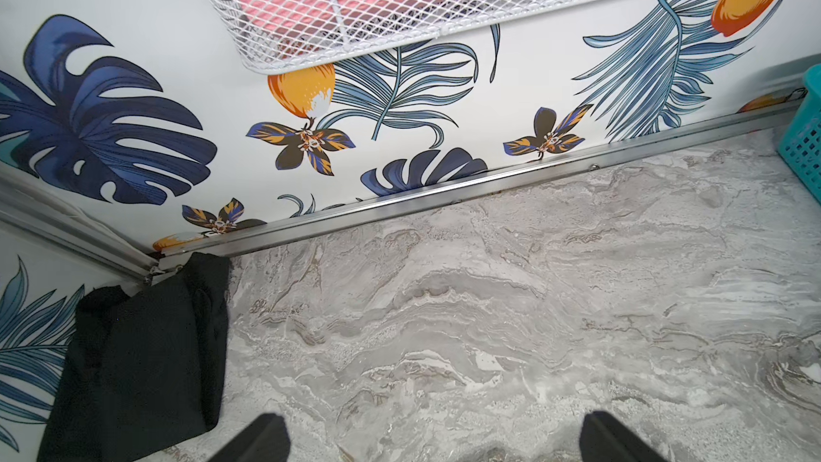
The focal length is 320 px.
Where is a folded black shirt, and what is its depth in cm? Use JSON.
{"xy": [139, 369], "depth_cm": 40.2}
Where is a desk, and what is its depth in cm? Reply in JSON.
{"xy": [480, 329], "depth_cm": 41.5}
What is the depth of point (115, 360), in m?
0.416
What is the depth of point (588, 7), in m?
0.348
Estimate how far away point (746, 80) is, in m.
0.487
